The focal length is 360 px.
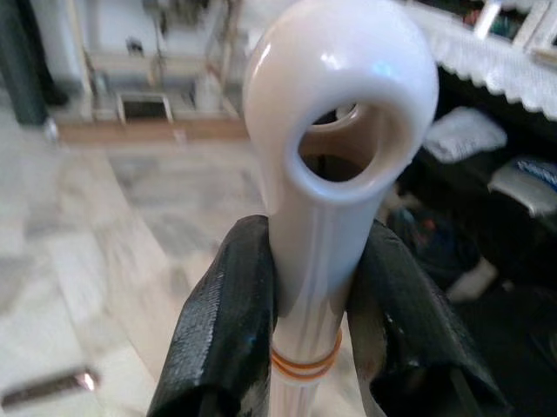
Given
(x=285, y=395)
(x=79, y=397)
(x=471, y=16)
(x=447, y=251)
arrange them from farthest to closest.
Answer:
(x=471, y=16), (x=447, y=251), (x=79, y=397), (x=285, y=395)

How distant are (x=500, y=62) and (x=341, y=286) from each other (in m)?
1.197

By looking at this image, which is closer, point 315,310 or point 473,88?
point 315,310

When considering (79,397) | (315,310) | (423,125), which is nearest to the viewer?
(423,125)

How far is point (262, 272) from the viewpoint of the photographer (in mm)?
71

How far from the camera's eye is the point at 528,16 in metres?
1.056

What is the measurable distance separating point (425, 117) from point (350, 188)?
0.057ft

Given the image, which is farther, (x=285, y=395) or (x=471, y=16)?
(x=471, y=16)

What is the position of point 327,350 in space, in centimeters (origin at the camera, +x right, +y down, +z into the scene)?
(1.3, 4.2, 10.2)

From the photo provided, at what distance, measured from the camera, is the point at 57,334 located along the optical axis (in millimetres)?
912

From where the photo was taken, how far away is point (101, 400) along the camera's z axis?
82.0 cm

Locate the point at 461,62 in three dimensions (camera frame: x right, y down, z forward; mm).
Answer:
(558, -455, 1102)

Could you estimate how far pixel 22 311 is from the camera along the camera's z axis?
0.938 meters

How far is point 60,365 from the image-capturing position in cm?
85.9

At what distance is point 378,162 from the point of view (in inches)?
2.55

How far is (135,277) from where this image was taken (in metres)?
1.079

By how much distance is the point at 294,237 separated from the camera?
2.69 inches

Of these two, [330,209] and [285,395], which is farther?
[285,395]

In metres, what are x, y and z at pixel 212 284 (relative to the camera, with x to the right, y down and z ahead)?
(-0.013, 0.015, 0.068)

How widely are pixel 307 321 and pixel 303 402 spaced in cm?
5.4

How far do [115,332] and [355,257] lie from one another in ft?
3.390

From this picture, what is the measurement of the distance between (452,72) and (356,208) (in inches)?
50.04

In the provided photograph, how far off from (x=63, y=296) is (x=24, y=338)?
0.132m
